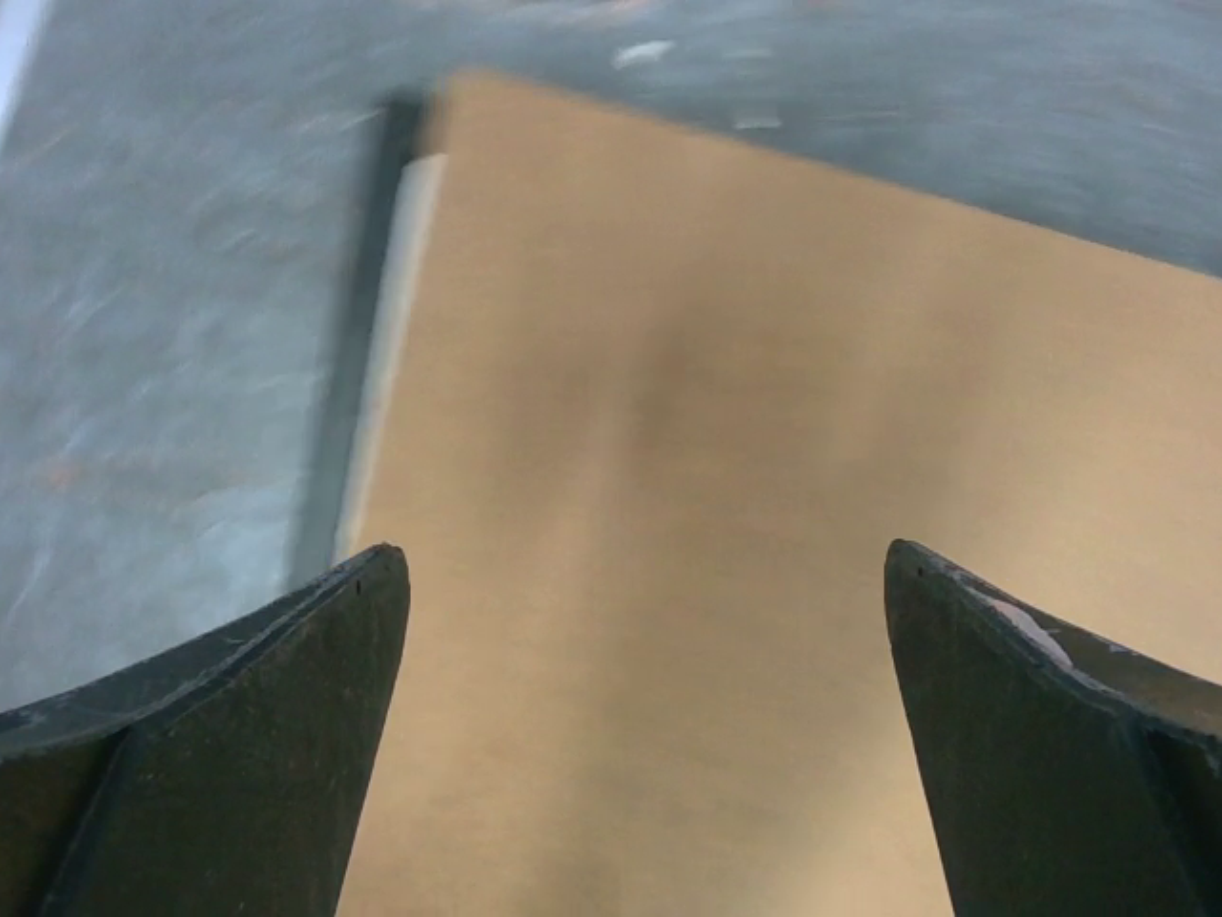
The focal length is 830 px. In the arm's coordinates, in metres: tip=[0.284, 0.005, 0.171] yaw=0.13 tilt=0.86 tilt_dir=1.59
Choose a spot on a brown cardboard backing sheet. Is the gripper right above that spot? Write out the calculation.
Brown cardboard backing sheet: at (821, 419)
Where the gripper would land: (593, 502)
Offset right in the image ≈ 0.084 m
Offset up in the image ≈ 0.029 m
Image right, in the arm's axes = (cos(yaw), sin(yaw)) = (cos(0.13), sin(0.13)) = (0.992, 0.130)
Image up, in the arm's axes = (-sin(yaw), cos(yaw)) = (-0.130, 0.992)
Move = offset right · image right + offset up · image up = 0.084 · (0.992, 0.130) + 0.029 · (-0.130, 0.992) = (0.080, 0.040) m
Goal = tip + move = (0.284, 0.005) + (0.080, 0.040) = (0.364, 0.045) m
Length of the move = √(0.080² + 0.040²) = 0.089 m
Lined up (within 0.02 m)? 0.089 ≥ 0.02, so no
